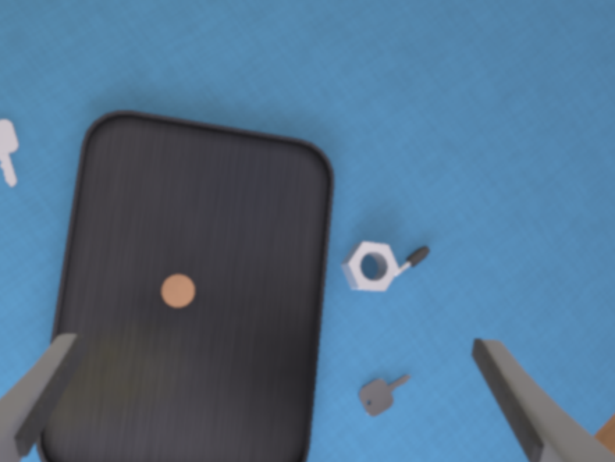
Question: I'm wondering how far the tray near (213, 354) is from the key near (379, 394).
Answer: From the key near (379, 394) to the tray near (213, 354) it is 14.4 cm.

Question: Please verify whether the lens is less than 100 cm from the key near (379, 394).
Answer: Yes.

Question: How far is the plug near (415, 258) to the cylinder near (178, 291)?
Answer: From the plug near (415, 258) to the cylinder near (178, 291) it is 21.1 cm.

Question: Is the plug near (415, 258) in front of the cylinder near (178, 291), as seen from the camera?
Answer: No.

Question: Please tell me the depth of the nut near (381, 262) as seen from the camera.
Answer: From the lens, the nut near (381, 262) is about 45.7 cm away.

